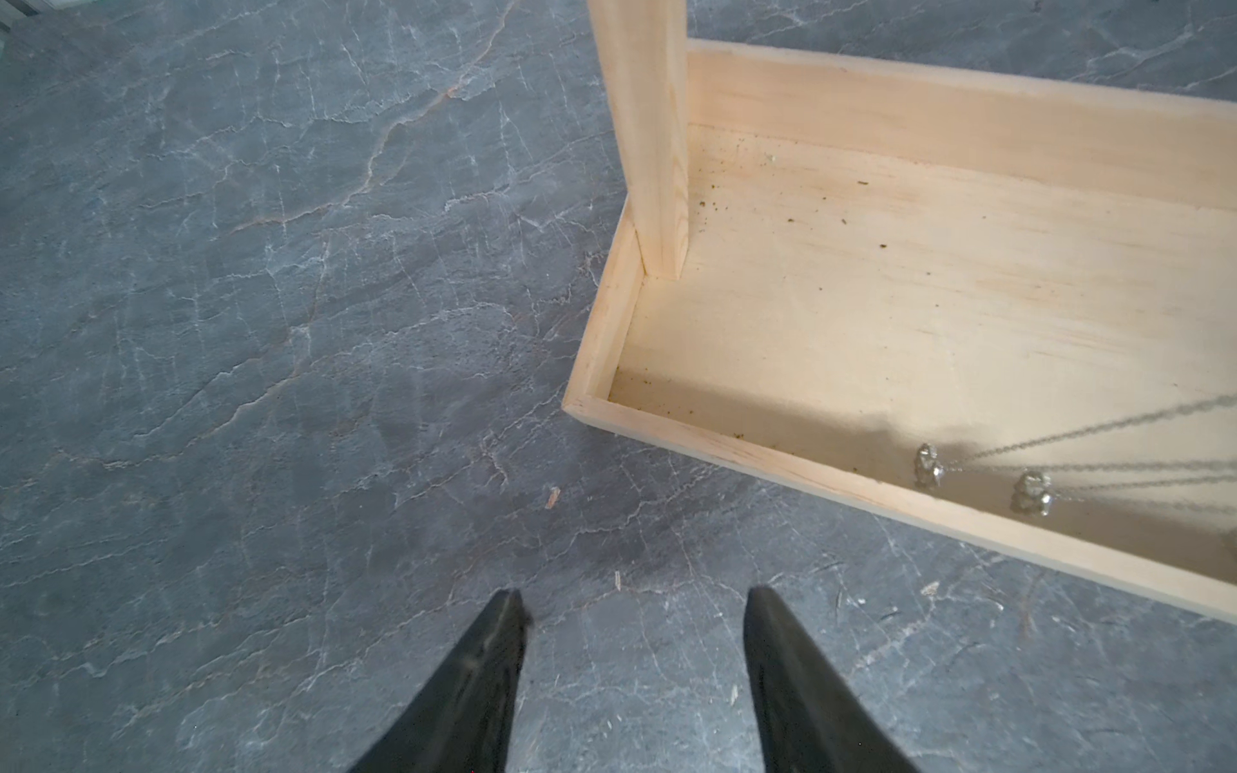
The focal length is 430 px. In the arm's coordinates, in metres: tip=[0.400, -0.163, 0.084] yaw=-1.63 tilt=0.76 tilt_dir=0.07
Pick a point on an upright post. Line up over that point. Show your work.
Upright post: at (649, 133)
Going straight down, the gripper lands at: (647, 573)
Error right in the image ≈ 0.008 m
Error up in the image ≈ 0.111 m
Image right, in the arm's axes = (cos(yaw), sin(yaw)) = (cos(-1.63), sin(-1.63)) = (-0.059, -0.998)
Image up, in the arm's axes = (-sin(yaw), cos(yaw)) = (0.998, -0.059)
Move = error right × image right + error up × image up = 0.008 × (-0.059, -0.998) + 0.111 × (0.998, -0.059) = (0.110, -0.015) m
Target = tip + move = (0.400, -0.163) + (0.110, -0.015) = (0.510, -0.178) m
Distance to move = √(0.110² + (-0.015)²) = 0.111 m
Lined up already (within 0.02 m)? 0.111 ≥ 0.02, so no
